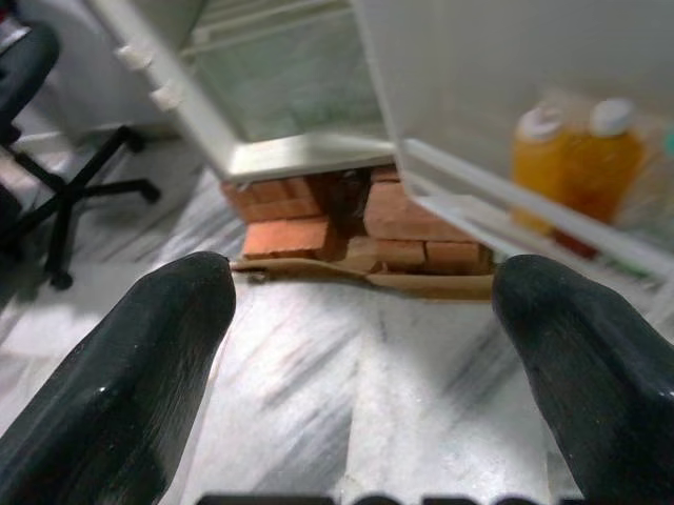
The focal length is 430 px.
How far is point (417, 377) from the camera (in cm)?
76.7
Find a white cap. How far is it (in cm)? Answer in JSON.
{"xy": [612, 118], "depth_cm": 36.2}
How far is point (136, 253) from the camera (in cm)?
118.4
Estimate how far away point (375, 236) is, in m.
0.789
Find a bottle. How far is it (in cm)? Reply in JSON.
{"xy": [605, 158], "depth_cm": 38.2}
